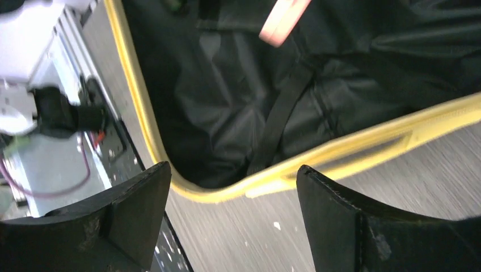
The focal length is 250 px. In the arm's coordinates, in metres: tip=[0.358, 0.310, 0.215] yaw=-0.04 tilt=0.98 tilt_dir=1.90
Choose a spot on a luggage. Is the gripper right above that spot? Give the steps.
Luggage: pixel (331, 101)
Going straight down, the gripper lands at: (280, 159)
Offset right in the picture ≈ 0.039 m
Offset up in the picture ≈ 0.061 m
Picture right, in the arm's axes = (cos(yaw), sin(yaw)) = (cos(-0.04), sin(-0.04)) = (0.999, -0.040)
Picture up, in the arm's axes = (-sin(yaw), cos(yaw)) = (0.040, 0.999)
Move = offset right × picture right + offset up × picture up = 0.039 × (0.999, -0.040) + 0.061 × (0.040, 0.999) = (0.041, 0.059) m
Goal = tip + move = (0.358, 0.310) + (0.041, 0.059) = (0.399, 0.369) m
Distance to move = √(0.041² + 0.059²) = 0.072 m
Lined up (within 0.02 m)? 0.072 ≥ 0.02, so no
